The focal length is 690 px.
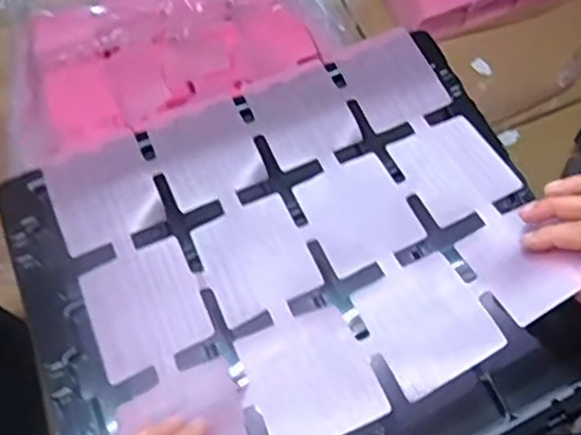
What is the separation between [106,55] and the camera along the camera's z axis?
0.848 meters

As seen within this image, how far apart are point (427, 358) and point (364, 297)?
0.210 feet

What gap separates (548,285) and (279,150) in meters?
0.235

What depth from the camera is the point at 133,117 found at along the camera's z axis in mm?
823

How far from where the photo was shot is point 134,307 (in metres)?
0.502

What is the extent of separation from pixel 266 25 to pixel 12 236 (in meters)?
0.432

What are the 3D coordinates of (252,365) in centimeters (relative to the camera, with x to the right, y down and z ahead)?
(-2.2, 9.3, 45.2)

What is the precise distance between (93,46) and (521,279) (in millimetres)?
610

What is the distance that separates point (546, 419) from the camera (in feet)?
1.497

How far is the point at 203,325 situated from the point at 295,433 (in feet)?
0.344

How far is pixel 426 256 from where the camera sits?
1.586ft

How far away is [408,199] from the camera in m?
0.514

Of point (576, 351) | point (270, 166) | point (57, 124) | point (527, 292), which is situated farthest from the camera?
point (57, 124)

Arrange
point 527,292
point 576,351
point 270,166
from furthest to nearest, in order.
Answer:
point 270,166, point 576,351, point 527,292

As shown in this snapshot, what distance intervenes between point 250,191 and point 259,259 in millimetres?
59

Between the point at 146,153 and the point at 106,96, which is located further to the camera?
the point at 106,96

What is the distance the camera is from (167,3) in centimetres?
87.5

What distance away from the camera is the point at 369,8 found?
91.9 cm

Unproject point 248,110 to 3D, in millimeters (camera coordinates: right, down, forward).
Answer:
(-33, -87, 569)

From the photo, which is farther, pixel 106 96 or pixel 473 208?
pixel 106 96

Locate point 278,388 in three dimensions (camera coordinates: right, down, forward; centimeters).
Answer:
(-0.6, 10.5, 43.9)

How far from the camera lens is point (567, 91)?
2.868 ft

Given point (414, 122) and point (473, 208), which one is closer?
point (473, 208)
